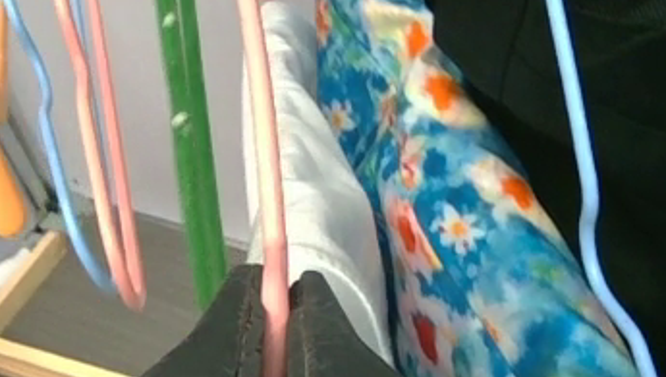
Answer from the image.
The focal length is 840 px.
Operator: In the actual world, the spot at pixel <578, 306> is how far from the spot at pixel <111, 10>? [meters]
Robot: ~0.499 meters
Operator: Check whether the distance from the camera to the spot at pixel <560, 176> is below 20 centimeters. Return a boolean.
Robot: False
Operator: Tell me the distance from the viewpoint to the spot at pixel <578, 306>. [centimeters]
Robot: ~24.8 centimeters
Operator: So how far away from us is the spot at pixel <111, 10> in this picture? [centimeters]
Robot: ~64.6 centimeters
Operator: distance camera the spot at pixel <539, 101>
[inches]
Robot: ~9.6 inches
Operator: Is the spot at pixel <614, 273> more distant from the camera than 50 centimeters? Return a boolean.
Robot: False
